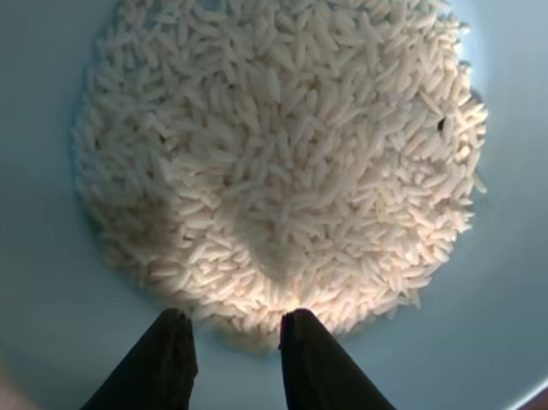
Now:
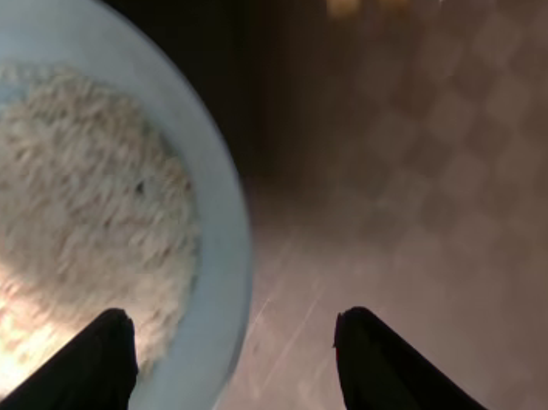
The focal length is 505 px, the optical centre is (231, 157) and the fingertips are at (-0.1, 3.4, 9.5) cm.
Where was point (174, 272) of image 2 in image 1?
[448, 224]
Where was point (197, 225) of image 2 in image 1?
[474, 179]
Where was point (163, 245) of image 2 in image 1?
[446, 192]
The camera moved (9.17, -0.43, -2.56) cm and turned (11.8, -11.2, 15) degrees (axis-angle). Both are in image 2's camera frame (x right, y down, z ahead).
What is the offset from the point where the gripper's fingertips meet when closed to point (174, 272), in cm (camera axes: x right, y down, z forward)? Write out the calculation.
In image 1: (448, 224)
Lens distortion: small
With the camera's turn undone = (448, 224) rotated by (-11.8, 11.2, -15) degrees = (616, 264)
Parallax in x = 616 - 174 = 442 px
Pixels from centre = 616 - 231 = 385 px
Depth = (focal length × move right - pixels from centre × move ahead) / parallax = (505 × 9.17 - 385 × (-2.56)) / 442 = (4630.85 - (-985.6)) / 442 = 5616.45 / 442 = 12.7 cm
Right of the camera = (x - centre x) × depth / focal length = (174 - 231) × 12.7 / 505 = -1.4 cm
Down from the camera = (y - centre y) × depth / focal length = (272 - 157) × 12.7 / 505 = 2.9 cm
From the fingertips = (right, down, depth) - fingertips = (-1.4, 2.9, 12.7) - (-0.1, 3.4, 9.5) = (-1.3, -0.5, 3.2) cm
Would the fingertips close on that exact spot? no
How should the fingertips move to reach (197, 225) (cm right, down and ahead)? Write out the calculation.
In image 1: (474, 179)
Lens distortion: small
With the camera's turn undone = (474, 179) rotated by (-11.8, 11.2, -15) degrees = (627, 206)
Parallax in x = 627 - 197 = 430 px
Pixels from centre = 627 - 231 = 396 px
Depth = (focal length × move right - pixels from centre × move ahead) / parallax = (505 × 9.17 - 396 × (-2.56)) / 430 = (4630.85 - (-1013.76)) / 430 = 5644.61 / 430 = 13.1 cm
Right of the camera = (x - centre x) × depth / focal length = (197 - 231) × 13.1 / 505 = -0.9 cm
Down from the camera = (y - centre y) × depth / focal length = (225 - 157) × 13.1 / 505 = 1.8 cm
From the fingertips = (right, down, depth) - fingertips = (-0.9, 1.8, 13.1) - (-0.1, 3.4, 9.5) = (-0.8, -1.6, 3.6) cm
Would the fingertips close on that exact spot? no
